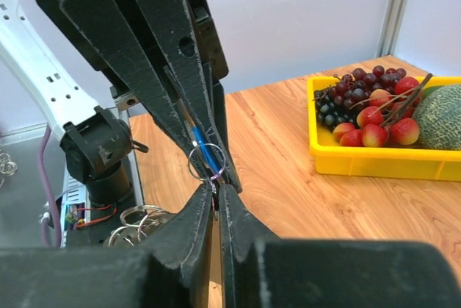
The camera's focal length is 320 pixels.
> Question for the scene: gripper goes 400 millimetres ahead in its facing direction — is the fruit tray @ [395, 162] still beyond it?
no
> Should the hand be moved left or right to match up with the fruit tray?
right
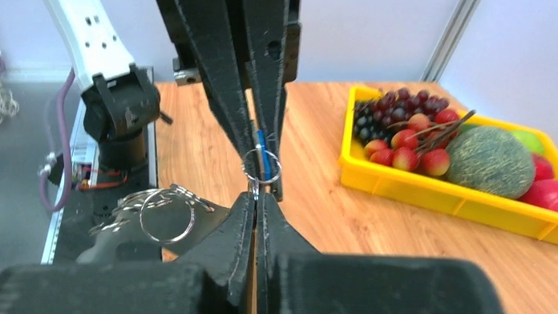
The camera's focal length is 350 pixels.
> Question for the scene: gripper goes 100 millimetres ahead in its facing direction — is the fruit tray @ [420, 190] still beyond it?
yes
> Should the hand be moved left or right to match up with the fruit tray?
right
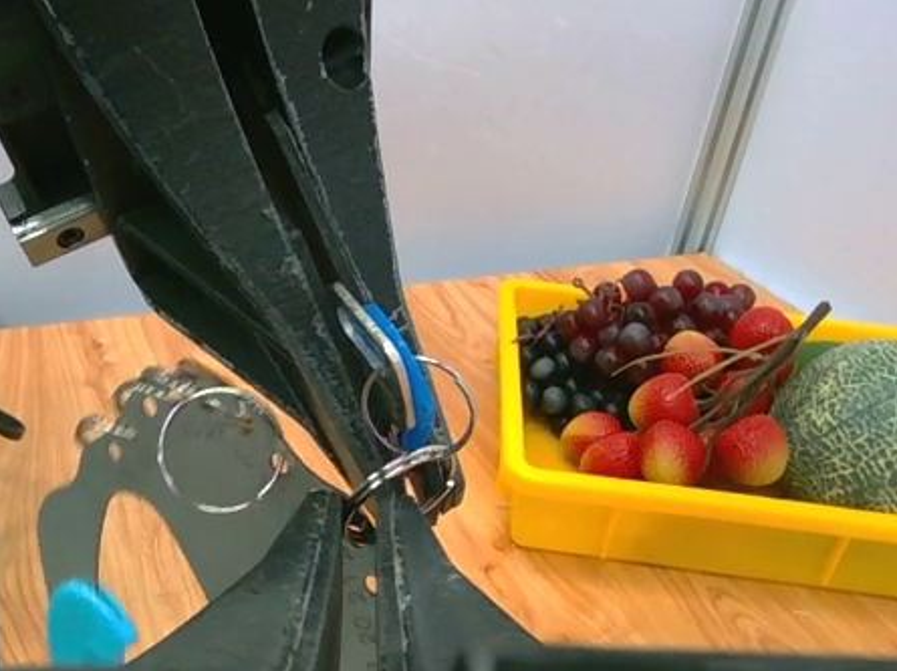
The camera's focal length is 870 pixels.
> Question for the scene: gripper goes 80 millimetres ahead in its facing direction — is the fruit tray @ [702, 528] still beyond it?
yes
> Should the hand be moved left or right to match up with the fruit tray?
right
